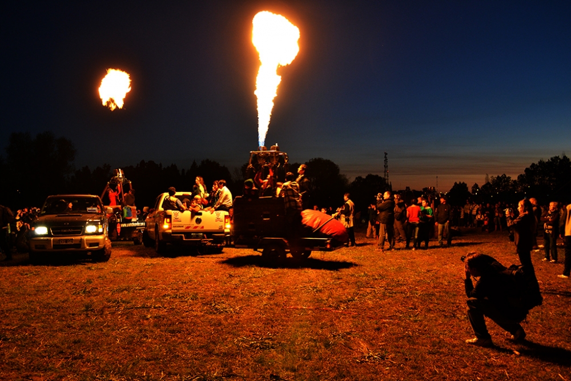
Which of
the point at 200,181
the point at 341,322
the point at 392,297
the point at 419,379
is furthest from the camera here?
the point at 200,181

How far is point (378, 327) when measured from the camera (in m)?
6.84

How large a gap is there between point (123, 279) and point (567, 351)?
9095mm

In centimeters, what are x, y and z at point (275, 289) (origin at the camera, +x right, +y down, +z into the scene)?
(-21, 209, 962)

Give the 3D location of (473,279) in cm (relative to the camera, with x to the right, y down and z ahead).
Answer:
(429, 204, 1041)

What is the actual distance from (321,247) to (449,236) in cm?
791

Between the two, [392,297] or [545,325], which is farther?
[392,297]

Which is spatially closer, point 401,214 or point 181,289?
point 181,289

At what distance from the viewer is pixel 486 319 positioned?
7070 mm

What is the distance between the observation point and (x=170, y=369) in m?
5.10

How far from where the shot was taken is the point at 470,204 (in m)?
34.6

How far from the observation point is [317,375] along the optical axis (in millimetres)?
4969

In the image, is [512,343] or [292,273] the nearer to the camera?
[512,343]

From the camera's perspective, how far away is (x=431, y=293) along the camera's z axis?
905 cm

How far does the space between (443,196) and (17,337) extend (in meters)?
14.5

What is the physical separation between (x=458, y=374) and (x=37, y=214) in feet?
43.8

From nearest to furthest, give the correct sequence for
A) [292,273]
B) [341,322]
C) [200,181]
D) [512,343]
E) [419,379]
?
[419,379] < [512,343] < [341,322] < [292,273] < [200,181]

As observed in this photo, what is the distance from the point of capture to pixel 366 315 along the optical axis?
24.6 ft

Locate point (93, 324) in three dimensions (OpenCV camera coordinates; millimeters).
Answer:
(-2930, 2044, 6961)

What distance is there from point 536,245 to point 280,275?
5.91 metres

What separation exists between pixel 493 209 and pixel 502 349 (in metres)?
28.6

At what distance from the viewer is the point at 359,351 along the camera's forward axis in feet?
18.9

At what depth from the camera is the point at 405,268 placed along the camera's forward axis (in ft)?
40.3
